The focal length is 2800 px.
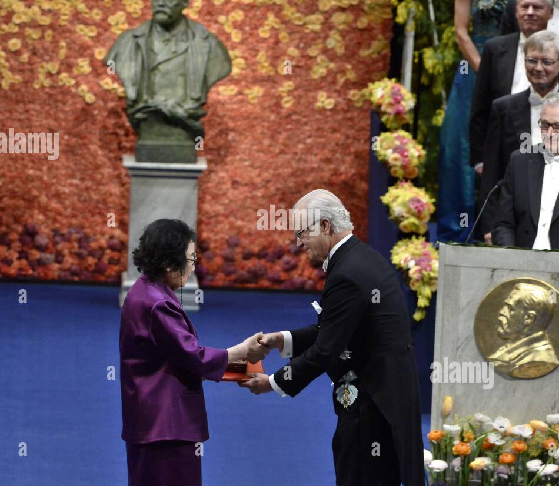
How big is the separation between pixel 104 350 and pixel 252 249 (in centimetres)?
462

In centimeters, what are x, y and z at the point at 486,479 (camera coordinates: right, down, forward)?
(89, 102, 1200)

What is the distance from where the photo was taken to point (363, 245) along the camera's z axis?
940 cm

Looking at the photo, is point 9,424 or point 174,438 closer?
point 174,438

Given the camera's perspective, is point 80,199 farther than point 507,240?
Yes

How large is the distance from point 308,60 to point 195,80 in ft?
5.31

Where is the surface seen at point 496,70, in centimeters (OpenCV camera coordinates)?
(109, -87, 1407)

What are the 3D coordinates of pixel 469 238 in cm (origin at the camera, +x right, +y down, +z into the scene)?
(93, -2, 1366)

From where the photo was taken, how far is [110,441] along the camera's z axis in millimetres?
13803

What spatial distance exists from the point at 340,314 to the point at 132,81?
434 inches

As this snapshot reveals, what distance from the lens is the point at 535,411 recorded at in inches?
468

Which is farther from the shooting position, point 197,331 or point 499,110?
point 197,331

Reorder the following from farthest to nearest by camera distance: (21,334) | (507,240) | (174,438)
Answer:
(21,334) → (507,240) → (174,438)

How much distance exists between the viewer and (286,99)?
21445mm

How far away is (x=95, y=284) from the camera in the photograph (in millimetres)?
21269

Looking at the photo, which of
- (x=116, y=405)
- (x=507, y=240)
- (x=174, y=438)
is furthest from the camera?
(x=116, y=405)

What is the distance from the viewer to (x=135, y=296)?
9020 millimetres

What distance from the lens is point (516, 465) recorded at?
1192cm

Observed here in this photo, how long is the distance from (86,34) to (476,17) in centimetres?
599

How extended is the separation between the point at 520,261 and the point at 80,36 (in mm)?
9881

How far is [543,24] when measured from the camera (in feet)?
45.3

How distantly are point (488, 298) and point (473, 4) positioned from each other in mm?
4158

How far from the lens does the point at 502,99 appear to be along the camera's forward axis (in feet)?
44.1
